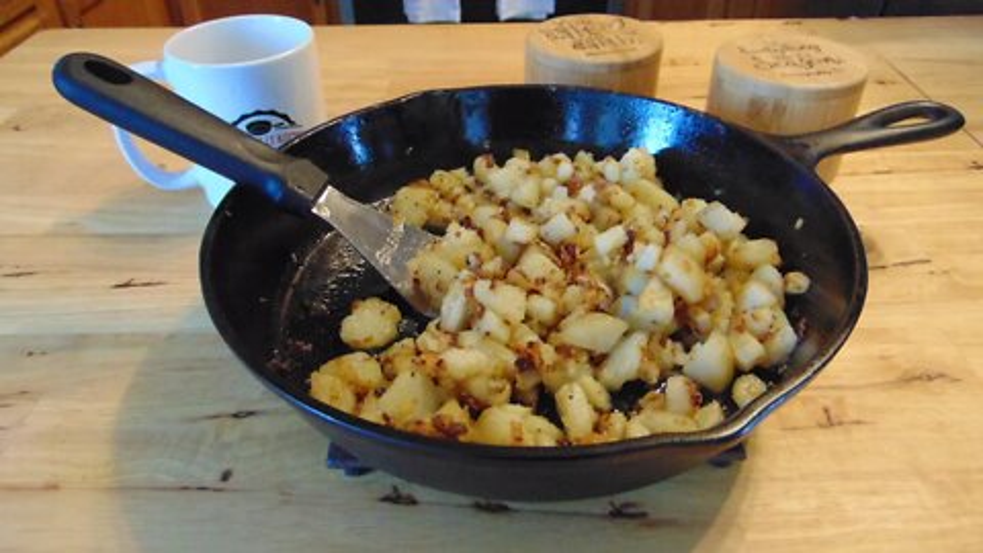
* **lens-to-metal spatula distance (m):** 0.482
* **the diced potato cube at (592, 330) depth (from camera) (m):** 0.475
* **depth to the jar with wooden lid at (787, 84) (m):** 0.606
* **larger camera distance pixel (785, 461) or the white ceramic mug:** white ceramic mug
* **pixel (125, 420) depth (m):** 0.483
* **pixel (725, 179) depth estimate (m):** 0.571
